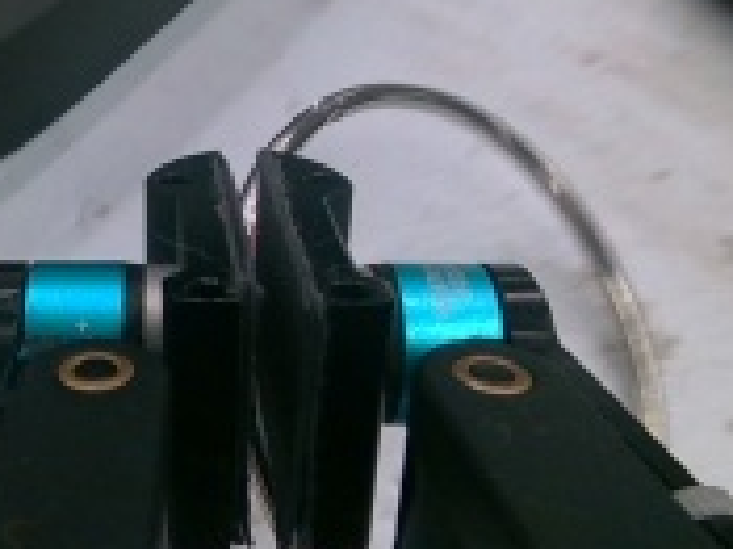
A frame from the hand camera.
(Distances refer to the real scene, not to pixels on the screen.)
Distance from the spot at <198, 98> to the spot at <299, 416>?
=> 11.0 cm
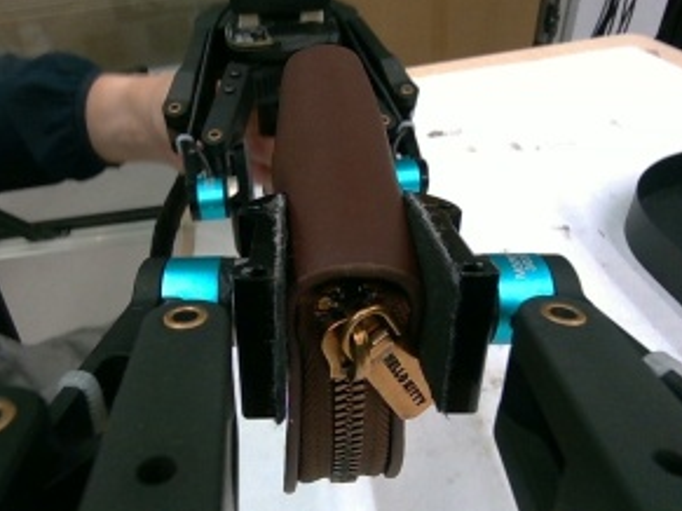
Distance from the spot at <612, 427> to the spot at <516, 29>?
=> 209.8 cm
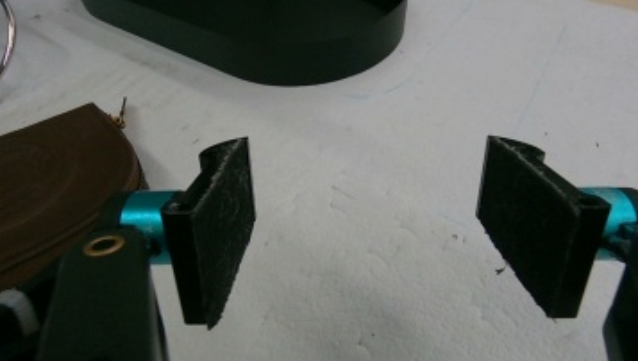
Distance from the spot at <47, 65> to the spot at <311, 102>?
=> 19.3 cm
